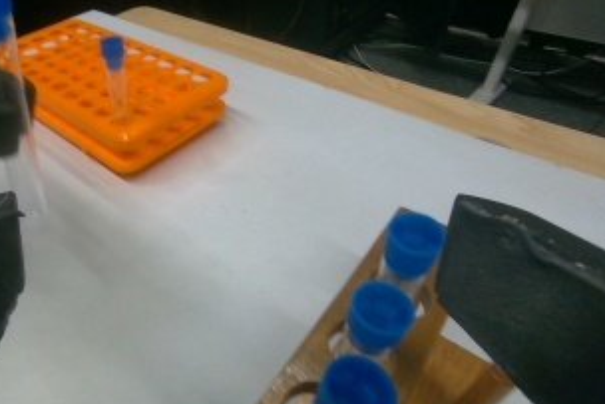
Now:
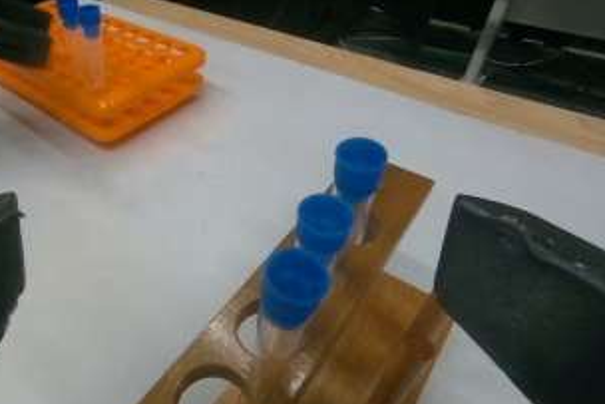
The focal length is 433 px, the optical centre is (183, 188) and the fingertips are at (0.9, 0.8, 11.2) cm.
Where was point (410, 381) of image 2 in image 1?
out of view
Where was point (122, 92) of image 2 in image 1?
[145, 122]
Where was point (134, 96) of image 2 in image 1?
[157, 126]
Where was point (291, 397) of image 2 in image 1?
out of view
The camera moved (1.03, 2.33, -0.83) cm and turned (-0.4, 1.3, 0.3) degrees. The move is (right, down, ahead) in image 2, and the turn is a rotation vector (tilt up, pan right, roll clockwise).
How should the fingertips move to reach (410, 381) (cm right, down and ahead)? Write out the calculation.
Match in image 1: out of view, so can't triangulate
Depth by eye ≈ 15.1 cm
Right of the camera = (x - centre x) * depth / focal length = (410 - 183) * 15.1 / 433 = 7.9 cm
Down from the camera = (y - centre y) * depth / focal length = (381 - 188) * 15.1 / 433 = 6.7 cm
Offset = (right, down, depth) - fingertips = (7.9, 6.7, 15.1) - (0.9, 0.8, 11.2) = (7.0, 5.9, 3.9) cm
Between the fingers? no
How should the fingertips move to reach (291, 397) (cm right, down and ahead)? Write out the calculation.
Match in image 1: out of view, so can't triangulate
Depth by eye ≈ 12.5 cm
Right of the camera = (x - centre x) * depth / focal length = (291 - 183) * 12.5 / 433 = 3.1 cm
Down from the camera = (y - centre y) * depth / focal length = (397 - 188) * 12.5 / 433 = 6.0 cm
Offset = (right, down, depth) - fingertips = (3.1, 6.0, 12.5) - (0.9, 0.8, 11.2) = (2.2, 5.2, 1.3) cm
Between the fingers? no
